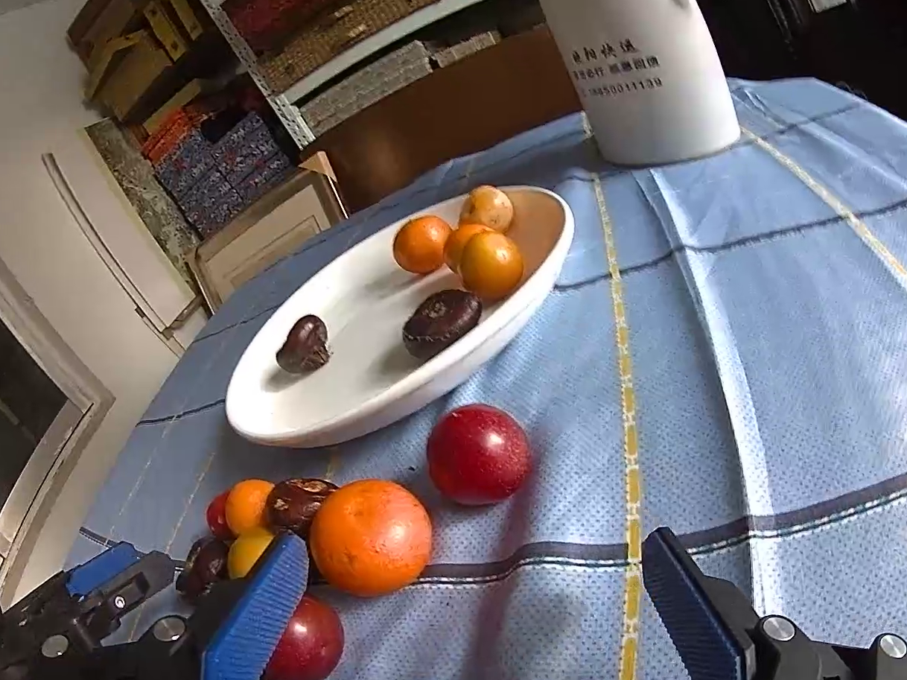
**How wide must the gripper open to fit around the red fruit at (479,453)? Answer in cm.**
3.8 cm.

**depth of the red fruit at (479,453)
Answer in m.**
0.158 m.

